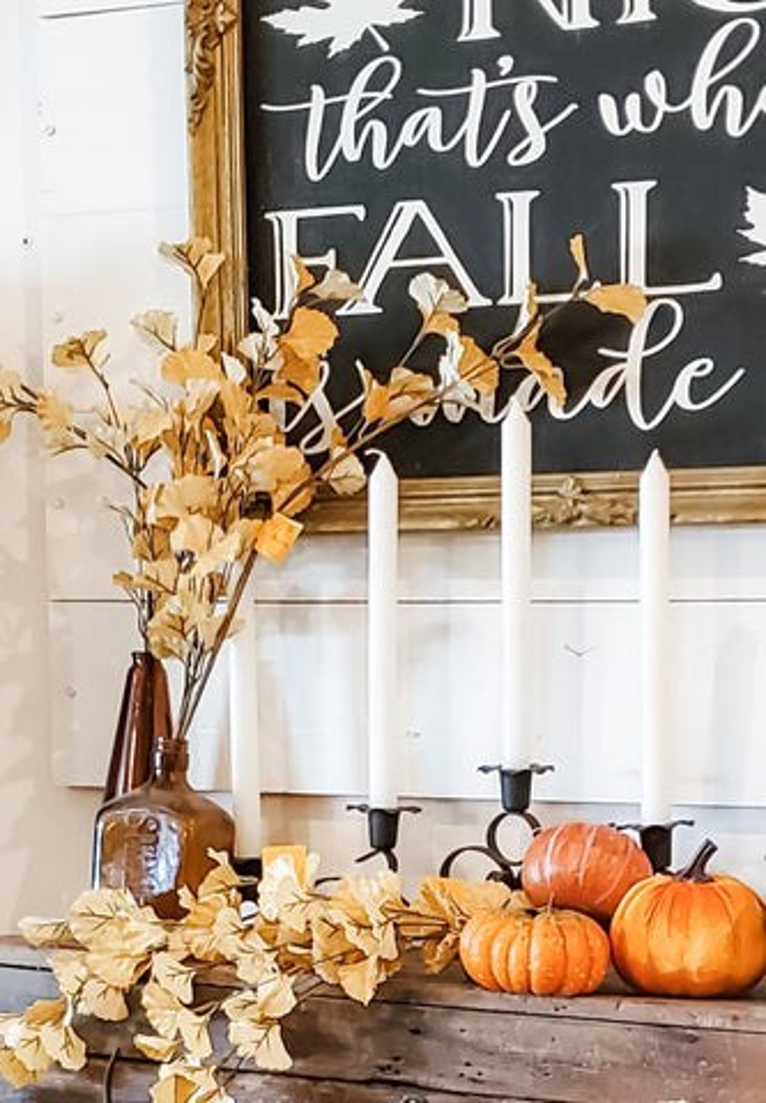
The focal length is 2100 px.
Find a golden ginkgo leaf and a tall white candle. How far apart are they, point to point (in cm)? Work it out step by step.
Golden ginkgo leaf: at (541, 366), depth ~ 144.7 cm
Tall white candle: at (514, 589), depth ~ 142.6 cm
Gap across the image ~ 15.5 cm
Depth gap = 144.7 - 142.6 = 2.1 cm
Straight-line distance = sqrt(gap across the image**2 + depth gap**2) = sqrt(15.5**2 + 2.1**2) = 15.6 cm
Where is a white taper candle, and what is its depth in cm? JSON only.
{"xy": [654, 635], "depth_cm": 140.6}
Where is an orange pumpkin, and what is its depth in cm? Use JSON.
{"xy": [534, 952], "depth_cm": 128.5}
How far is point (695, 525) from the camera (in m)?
1.468
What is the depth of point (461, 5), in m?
1.515
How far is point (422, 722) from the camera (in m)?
1.538
